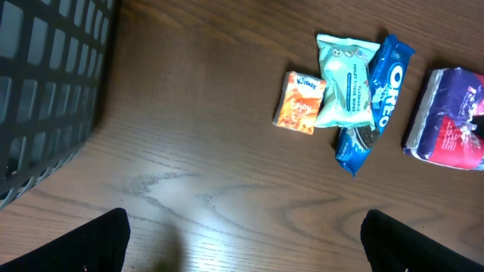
Query: What's the sideways correction so the jaws line up with the teal packet at <346, 54>?
Result: 5.1 inches right.
Query: What is the forward (approach-axis) distance from the jaw tips to the teal packet at <346, 54>?
Result: Approximately 10.0 inches.
Query: My camera shows the teal packet at <346, 54>; should I move up or down in this frame to point straight at it?
Result: Up.
Query: what's the forward distance to the Oreo packet at <358, 138> from the fingertips along the gripper's pointing direction
Result: Approximately 9.0 inches.
Query: Is the Oreo packet at <358, 138> sitting left or right of the fingertips?
Result: Right.
